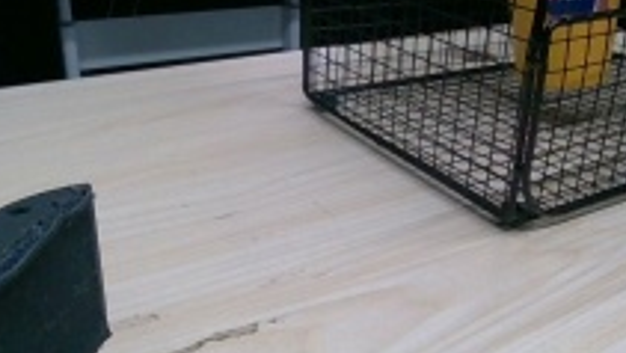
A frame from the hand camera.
Checking the surface at (621, 330) against the surface at (556, 226), the one with less depth is the surface at (621, 330).
The camera depth at the surface at (609, 93) is 489 mm.
The surface at (482, 307) sits 249 mm from the camera.
Measured from the camera, the surface at (137, 200) is 328 mm away.
In the real scene, the surface at (556, 226) and the surface at (22, 105) are separated by 348 mm, point to point.
From the look of it, the surface at (244, 84) is 499 mm from the camera.
